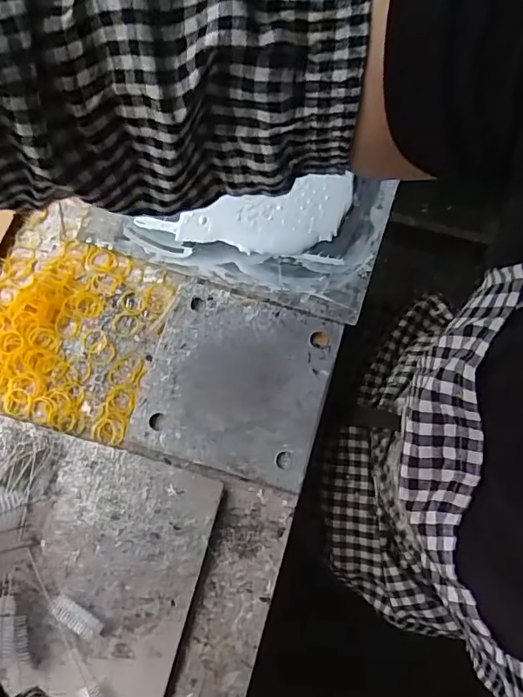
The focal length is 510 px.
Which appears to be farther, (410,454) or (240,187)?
(410,454)

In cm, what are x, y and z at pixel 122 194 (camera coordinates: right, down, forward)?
(-7.4, -8.2, 27.2)

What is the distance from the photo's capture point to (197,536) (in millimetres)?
486

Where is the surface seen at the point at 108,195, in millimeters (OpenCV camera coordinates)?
(-80, -79, 264)

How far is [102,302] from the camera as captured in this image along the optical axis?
0.571 m

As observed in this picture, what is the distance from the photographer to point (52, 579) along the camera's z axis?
1.523 ft

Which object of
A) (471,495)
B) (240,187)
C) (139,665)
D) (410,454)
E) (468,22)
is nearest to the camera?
(468,22)

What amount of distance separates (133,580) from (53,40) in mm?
436

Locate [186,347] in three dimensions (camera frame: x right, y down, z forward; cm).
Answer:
(-8.3, -0.1, 55.4)

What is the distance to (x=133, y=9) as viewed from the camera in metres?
0.203

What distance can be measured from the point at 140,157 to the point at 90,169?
0.086 ft

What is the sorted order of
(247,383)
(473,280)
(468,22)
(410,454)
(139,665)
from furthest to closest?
(473,280) > (247,383) > (139,665) > (410,454) > (468,22)

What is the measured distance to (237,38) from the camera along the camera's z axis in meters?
0.205

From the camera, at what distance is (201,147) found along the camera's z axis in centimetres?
26.2

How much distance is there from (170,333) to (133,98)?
348 millimetres

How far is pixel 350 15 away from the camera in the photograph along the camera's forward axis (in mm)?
212

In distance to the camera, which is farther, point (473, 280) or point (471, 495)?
point (473, 280)

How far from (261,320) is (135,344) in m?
0.144

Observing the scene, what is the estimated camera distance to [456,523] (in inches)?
11.73

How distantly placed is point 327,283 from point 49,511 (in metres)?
0.384

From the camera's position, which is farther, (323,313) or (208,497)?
(323,313)

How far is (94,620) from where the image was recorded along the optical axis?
448mm

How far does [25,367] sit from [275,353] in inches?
10.74
